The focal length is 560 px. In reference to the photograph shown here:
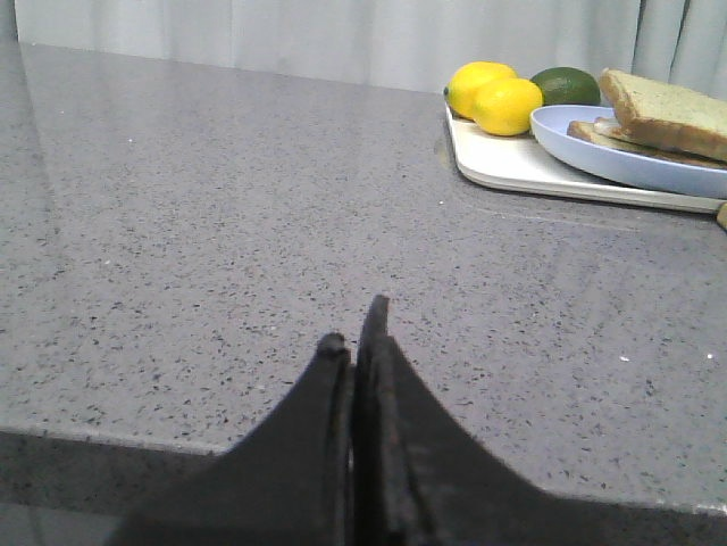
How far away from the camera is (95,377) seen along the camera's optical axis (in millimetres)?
212

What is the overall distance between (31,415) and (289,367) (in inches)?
3.56

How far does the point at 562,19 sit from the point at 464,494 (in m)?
0.750

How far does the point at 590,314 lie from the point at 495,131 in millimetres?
315

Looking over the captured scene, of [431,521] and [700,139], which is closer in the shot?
[431,521]

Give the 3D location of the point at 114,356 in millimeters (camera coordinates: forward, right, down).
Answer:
(223, -99, 43)

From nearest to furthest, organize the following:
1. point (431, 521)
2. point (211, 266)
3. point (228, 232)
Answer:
point (431, 521) → point (211, 266) → point (228, 232)

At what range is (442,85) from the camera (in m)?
0.757

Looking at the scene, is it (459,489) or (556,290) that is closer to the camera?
(459,489)

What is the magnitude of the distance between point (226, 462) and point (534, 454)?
157 millimetres

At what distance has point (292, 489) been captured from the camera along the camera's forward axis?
0.209 feet

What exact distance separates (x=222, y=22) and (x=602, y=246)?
0.581 m

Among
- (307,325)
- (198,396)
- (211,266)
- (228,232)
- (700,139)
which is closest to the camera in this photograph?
(198,396)

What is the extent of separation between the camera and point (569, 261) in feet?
1.113

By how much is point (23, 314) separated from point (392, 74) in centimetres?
60.5

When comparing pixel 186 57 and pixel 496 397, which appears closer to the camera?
pixel 496 397

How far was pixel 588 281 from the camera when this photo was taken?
31.8cm

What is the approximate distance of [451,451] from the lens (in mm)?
76

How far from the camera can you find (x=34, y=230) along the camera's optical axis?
30.8cm

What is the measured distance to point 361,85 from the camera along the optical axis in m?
0.754

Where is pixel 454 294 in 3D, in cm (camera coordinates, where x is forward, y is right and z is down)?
(29.2, 4.7, 2.4)

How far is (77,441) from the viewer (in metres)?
0.186

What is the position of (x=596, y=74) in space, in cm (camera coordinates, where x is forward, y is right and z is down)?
(73.5, 30.4, -22.7)
